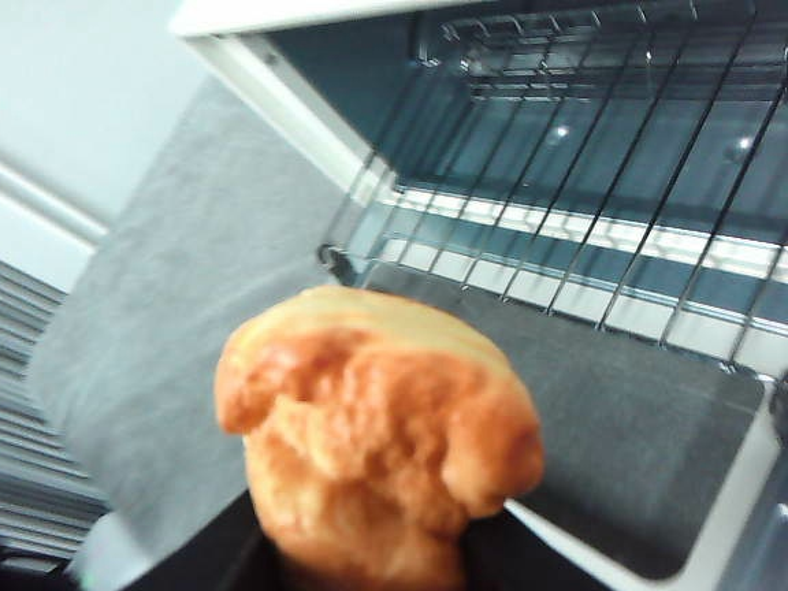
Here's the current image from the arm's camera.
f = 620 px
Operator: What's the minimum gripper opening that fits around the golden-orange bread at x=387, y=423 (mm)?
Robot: approx. 42 mm
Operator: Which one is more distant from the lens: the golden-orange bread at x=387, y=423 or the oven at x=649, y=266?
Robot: the oven
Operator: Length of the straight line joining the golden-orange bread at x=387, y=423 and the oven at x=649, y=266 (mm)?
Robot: approx. 261 mm
